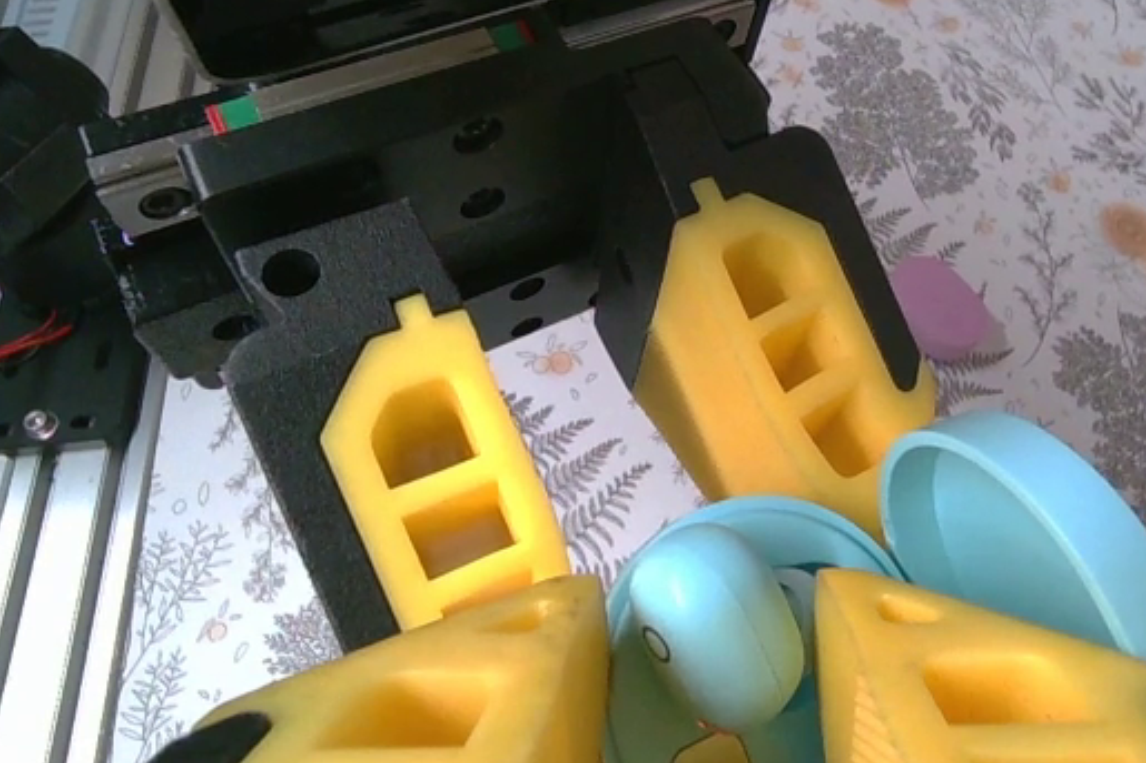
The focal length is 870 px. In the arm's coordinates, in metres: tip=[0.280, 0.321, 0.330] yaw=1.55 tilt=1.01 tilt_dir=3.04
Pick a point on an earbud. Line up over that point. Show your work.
Earbud: pixel (722, 637)
Where the gripper would land: (711, 612)
Offset right in the image ≈ 0.000 m
Offset up in the image ≈ -0.004 m
Image right, in the arm's axes = (cos(yaw), sin(yaw)) = (cos(1.55), sin(1.55)) = (0.021, 1.000)
Image up, in the arm's axes = (-sin(yaw), cos(yaw)) = (-1.000, 0.021)
Move = offset right × image right + offset up × image up = 0.000 × (0.021, 1.000) + (-0.004) × (-1.000, 0.021) = (0.004, 0.000) m
New position = tip + move = (0.280, 0.321) + (0.004, 0.000) = (0.284, 0.321) m
Distance to move = √(0.004² + 0.000²) = 0.004 m
Lined up to begin with (within 0.02 m)? 0.004 < 0.02, so yes
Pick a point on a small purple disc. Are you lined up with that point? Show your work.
Small purple disc: pixel (949, 316)
Where the gripper would land: (711, 612)
Offset right in the image ≈ 0.166 m
Offset up in the image ≈ 0.209 m
Image right, in the arm's axes = (cos(yaw), sin(yaw)) = (cos(1.55), sin(1.55)) = (0.021, 1.000)
Image up, in the arm's axes = (-sin(yaw), cos(yaw)) = (-1.000, 0.021)
Move = offset right × image right + offset up × image up = 0.166 × (0.021, 1.000) + 0.209 × (-1.000, 0.021) = (-0.206, 0.170) m
New position = tip + move = (0.280, 0.321) + (-0.206, 0.170) = (0.074, 0.491) m
Distance to move = √((-0.206)² + 0.170²) = 0.267 m
Lined up (within 0.02 m)? 0.267 ≥ 0.02, so no
